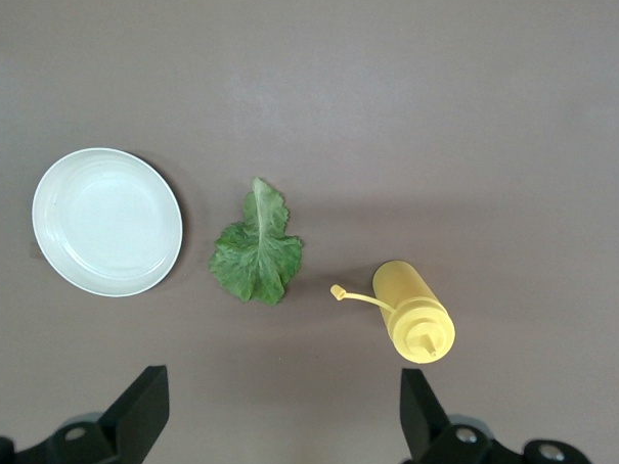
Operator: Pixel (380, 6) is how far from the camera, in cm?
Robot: about 47.8 cm
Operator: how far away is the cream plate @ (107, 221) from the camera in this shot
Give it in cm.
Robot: about 53.8 cm
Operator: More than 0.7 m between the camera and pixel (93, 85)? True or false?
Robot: false
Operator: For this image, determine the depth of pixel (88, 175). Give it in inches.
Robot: about 20.6 in
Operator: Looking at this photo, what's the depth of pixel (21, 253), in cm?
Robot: about 55.8 cm
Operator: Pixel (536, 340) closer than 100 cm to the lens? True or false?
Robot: true
